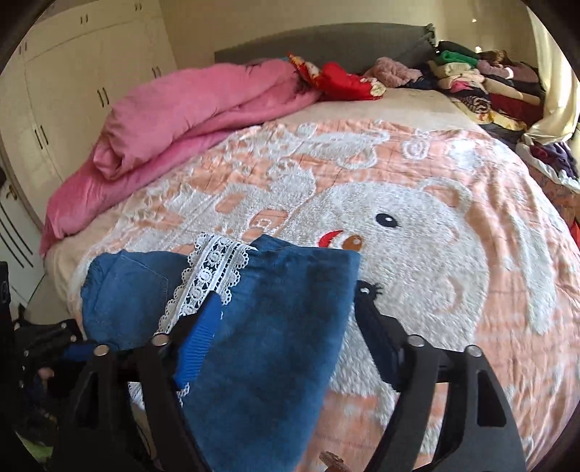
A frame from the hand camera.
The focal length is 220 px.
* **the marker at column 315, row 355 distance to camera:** No marker in view.
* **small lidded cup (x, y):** Not found.
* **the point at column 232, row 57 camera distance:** 169.1 centimetres.
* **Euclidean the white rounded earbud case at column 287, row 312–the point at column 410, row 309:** Not visible.
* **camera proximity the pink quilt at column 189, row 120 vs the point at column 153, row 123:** The point at column 153, row 123.
